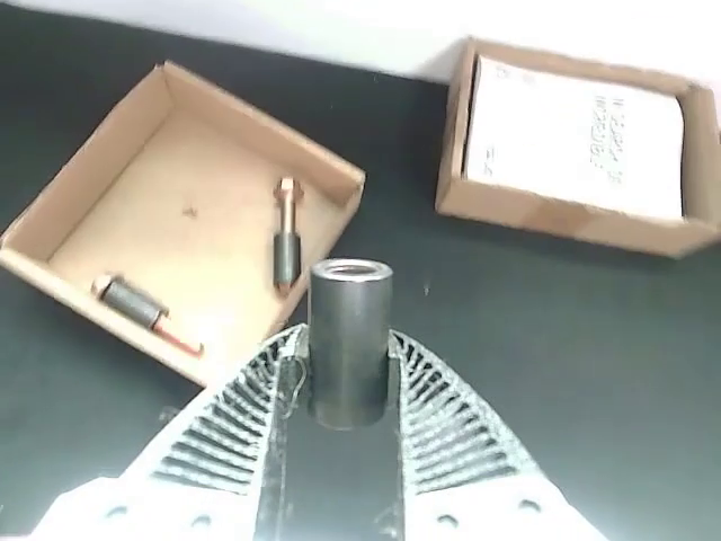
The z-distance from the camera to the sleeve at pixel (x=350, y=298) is 11 cm.
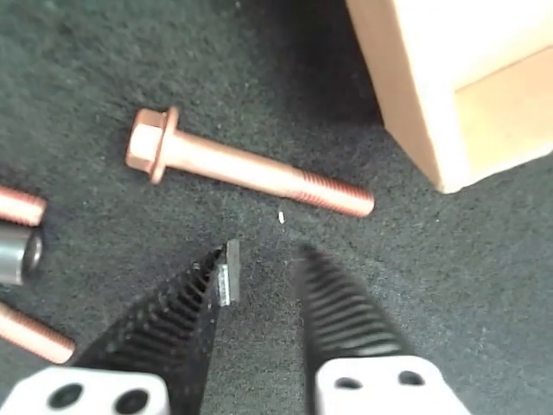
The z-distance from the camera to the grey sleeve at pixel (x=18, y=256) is 13 cm.
